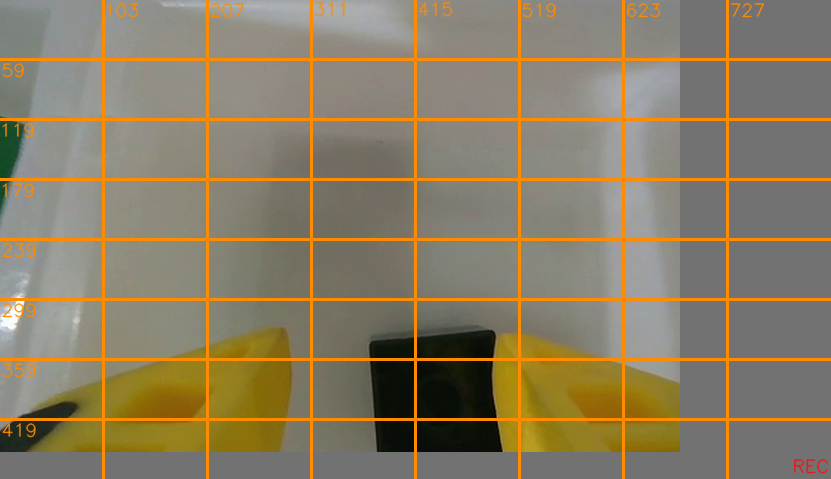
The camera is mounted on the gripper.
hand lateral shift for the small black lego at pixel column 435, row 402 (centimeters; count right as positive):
1.0
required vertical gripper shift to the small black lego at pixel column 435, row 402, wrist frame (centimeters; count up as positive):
-2.9
